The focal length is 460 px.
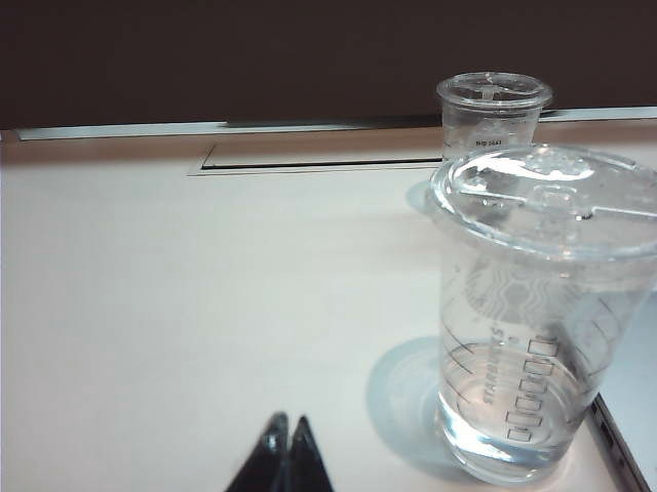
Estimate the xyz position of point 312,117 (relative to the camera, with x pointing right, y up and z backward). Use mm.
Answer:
(-36, 192, -689)

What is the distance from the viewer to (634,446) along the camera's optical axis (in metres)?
0.225

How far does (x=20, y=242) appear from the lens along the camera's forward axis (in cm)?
45.2

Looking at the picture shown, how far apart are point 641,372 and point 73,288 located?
0.408 metres

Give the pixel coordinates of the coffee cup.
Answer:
(540, 319)

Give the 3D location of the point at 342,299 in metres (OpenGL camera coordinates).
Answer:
(0.004, -0.041, -0.361)

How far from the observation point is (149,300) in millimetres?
368

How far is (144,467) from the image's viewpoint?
0.802 ft

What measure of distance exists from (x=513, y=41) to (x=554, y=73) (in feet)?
0.256

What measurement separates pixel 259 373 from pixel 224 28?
1.640 feet

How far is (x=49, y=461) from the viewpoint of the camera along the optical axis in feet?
0.815

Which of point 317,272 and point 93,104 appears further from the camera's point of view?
point 93,104

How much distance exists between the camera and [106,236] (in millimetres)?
457

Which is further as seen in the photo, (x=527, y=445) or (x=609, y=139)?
(x=609, y=139)

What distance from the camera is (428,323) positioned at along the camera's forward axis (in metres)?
0.336

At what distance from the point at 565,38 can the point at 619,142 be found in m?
0.158

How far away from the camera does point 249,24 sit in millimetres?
616

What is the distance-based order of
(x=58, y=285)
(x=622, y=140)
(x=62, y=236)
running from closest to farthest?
(x=58, y=285), (x=62, y=236), (x=622, y=140)
